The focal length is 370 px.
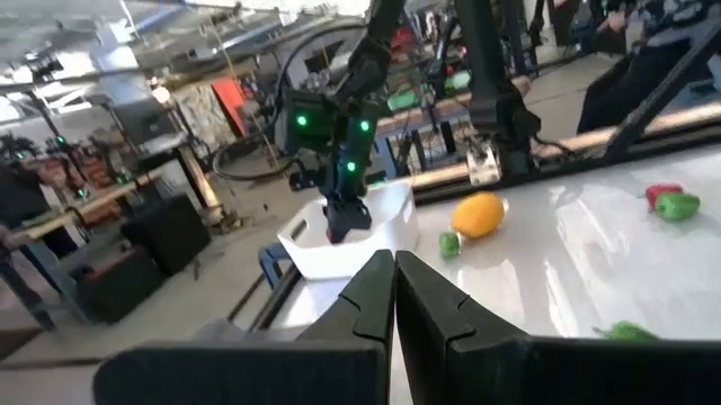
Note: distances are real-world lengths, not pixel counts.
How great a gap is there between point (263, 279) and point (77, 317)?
1876mm

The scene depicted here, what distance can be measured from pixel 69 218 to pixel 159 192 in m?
0.866

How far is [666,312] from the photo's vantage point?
12.24 inches

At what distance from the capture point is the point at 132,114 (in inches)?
141.62

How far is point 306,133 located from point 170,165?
3941 millimetres

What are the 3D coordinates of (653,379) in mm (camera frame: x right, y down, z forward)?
(29, 17, 36)

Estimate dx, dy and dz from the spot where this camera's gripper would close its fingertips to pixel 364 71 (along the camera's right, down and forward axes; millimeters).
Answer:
(-8, -182, 331)

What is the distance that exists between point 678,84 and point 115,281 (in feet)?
10.951

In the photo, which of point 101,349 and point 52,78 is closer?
point 101,349

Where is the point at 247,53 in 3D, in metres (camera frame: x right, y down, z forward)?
(-1.474, -1.943, 4.625)

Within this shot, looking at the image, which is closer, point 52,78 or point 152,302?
point 152,302

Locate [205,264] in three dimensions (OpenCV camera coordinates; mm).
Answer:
(-1373, 516, 3172)

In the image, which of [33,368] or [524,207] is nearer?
[524,207]

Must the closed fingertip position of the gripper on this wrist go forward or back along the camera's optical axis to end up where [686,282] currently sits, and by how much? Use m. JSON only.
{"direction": "forward", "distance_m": 0.221}

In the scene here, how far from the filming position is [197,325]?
2284 millimetres

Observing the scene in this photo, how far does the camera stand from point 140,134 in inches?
142.99

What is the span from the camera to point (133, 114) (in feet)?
11.829

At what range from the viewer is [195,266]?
3227mm

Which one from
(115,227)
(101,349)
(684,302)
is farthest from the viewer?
(115,227)

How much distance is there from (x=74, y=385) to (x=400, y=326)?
288.6 centimetres

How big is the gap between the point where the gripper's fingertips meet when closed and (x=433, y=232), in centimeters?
47.6

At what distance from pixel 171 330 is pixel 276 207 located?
1704 mm

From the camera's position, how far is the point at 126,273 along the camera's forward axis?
2.849 metres

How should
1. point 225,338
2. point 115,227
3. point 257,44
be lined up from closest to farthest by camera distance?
point 225,338, point 115,227, point 257,44

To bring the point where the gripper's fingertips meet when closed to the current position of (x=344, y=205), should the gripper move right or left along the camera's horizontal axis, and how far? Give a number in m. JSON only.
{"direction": "left", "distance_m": 0.035}

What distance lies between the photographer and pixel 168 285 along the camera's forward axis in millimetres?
3043

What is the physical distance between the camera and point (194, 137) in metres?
4.010
